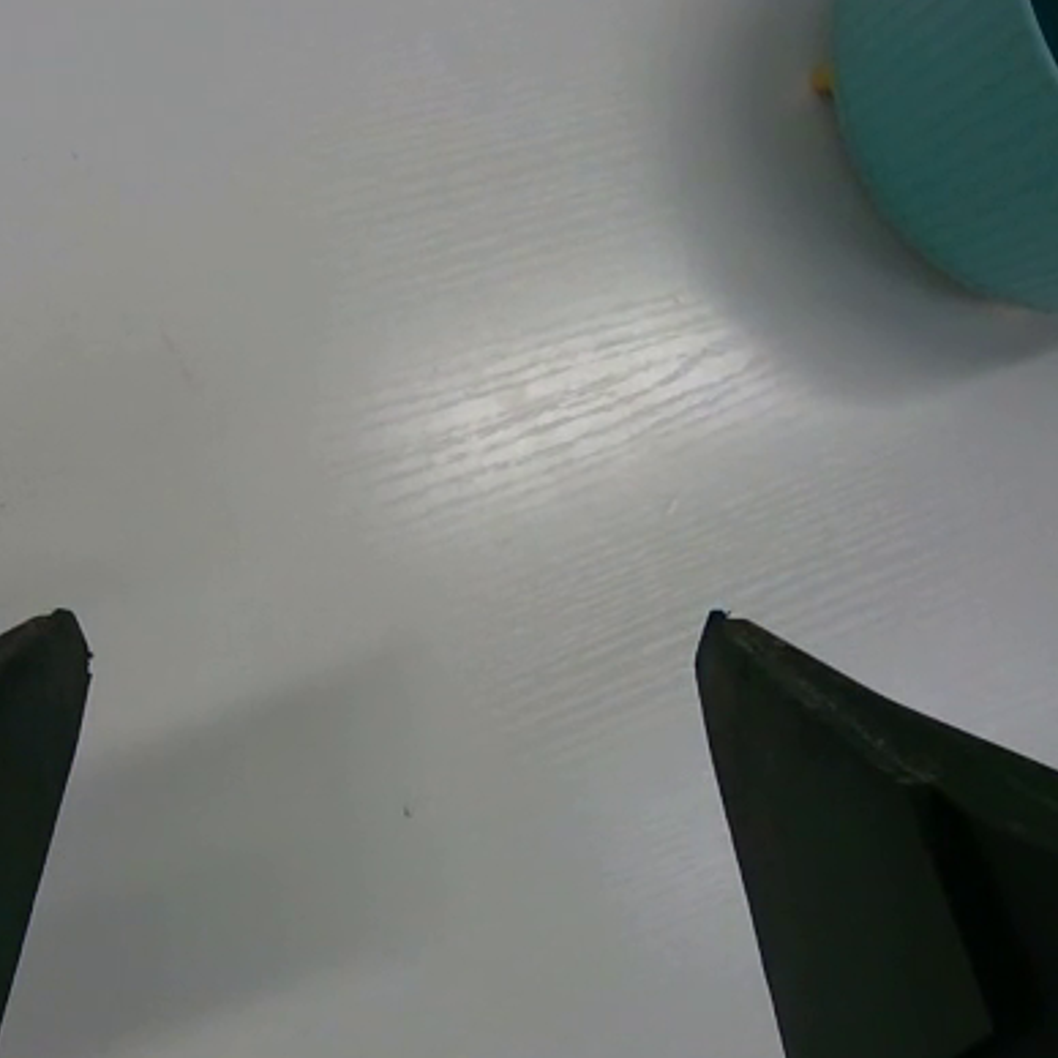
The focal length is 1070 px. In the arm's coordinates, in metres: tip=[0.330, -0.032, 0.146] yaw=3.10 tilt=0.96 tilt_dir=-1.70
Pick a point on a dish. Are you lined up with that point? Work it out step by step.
Dish: at (1002, 129)
Going straight down, the gripper lands at: (342, 624)
Offset right in the picture ≈ 0.147 m
Offset up in the picture ≈ 0.111 m
Picture right, in the arm's axes = (cos(yaw), sin(yaw)) = (cos(3.10), sin(3.10)) = (-0.999, 0.042)
Picture up, in the arm's axes = (-sin(yaw), cos(yaw)) = (-0.042, -0.999)
Move = offset right × picture right + offset up × picture up = 0.147 × (-0.999, 0.042) + 0.111 × (-0.042, -0.999) = (-0.152, -0.105) m
New position = tip + move = (0.330, -0.032) + (-0.152, -0.105) = (0.178, -0.137) m
Length of the move = √((-0.152)² + (-0.105)²) = 0.185 m
Lined up (within 0.02 m)? 0.185 ≥ 0.02, so no
